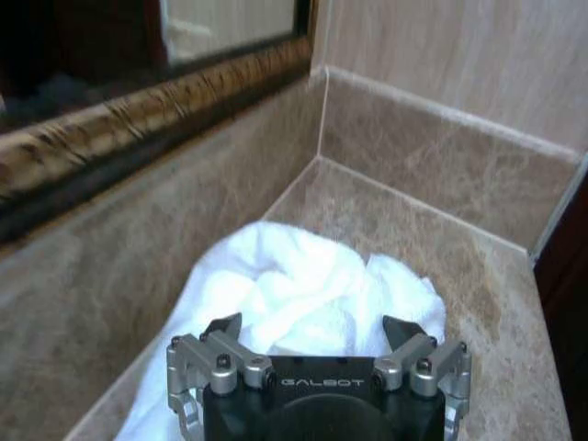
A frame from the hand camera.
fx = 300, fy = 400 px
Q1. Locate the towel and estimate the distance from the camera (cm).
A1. (303, 285), 24.0 centimeters

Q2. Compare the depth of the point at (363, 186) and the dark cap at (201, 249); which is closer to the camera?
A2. Not in the image.

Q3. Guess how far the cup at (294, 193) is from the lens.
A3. Not found.

